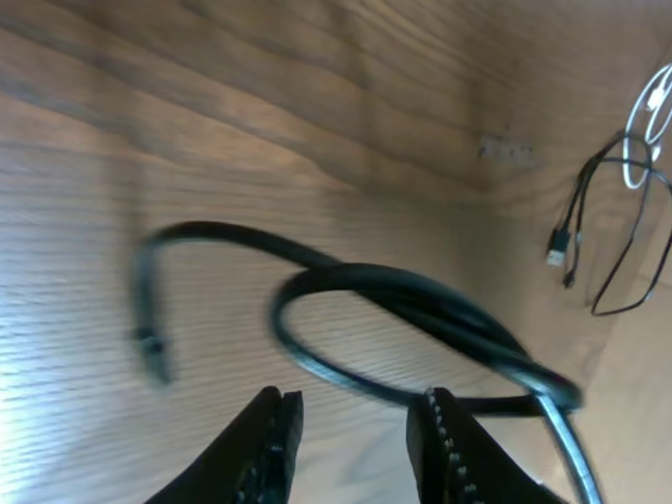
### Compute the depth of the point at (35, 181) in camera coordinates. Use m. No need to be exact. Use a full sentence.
The range from the camera to the point at (35, 181) is 0.15 m.

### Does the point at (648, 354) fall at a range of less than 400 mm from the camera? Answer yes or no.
No.

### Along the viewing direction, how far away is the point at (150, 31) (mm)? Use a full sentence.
The point at (150, 31) lies at roughly 155 mm from the camera.

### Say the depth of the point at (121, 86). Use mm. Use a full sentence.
Relative to the camera, the point at (121, 86) sits at a depth of 155 mm.

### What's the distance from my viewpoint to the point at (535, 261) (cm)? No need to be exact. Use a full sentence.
From the lens, the point at (535, 261) is about 42 cm away.

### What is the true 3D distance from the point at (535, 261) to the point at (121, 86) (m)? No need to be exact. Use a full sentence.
The point at (535, 261) and the point at (121, 86) are 0.38 m apart.

